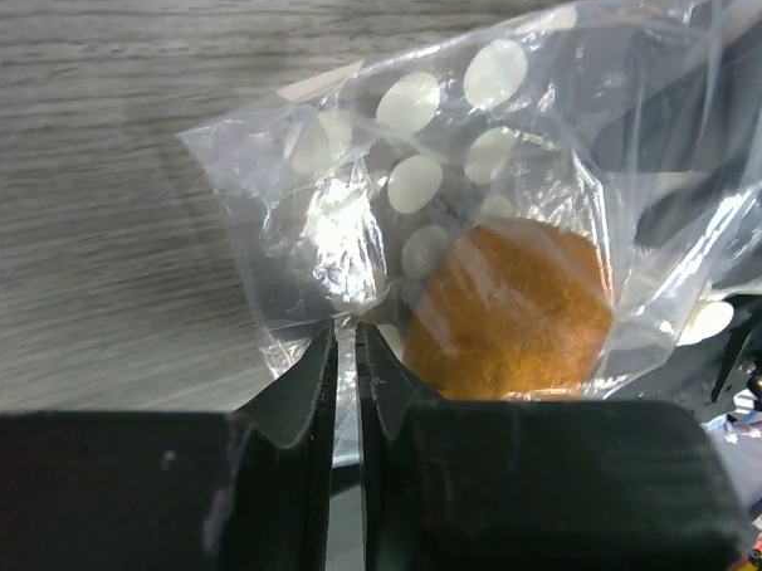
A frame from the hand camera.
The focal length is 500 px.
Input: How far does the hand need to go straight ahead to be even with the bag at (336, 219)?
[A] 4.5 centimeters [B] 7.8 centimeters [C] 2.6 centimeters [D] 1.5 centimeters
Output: [D] 1.5 centimeters
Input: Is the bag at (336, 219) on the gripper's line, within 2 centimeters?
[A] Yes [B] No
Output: [B] No
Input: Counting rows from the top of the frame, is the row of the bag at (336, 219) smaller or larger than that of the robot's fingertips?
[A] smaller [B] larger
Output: [A] smaller
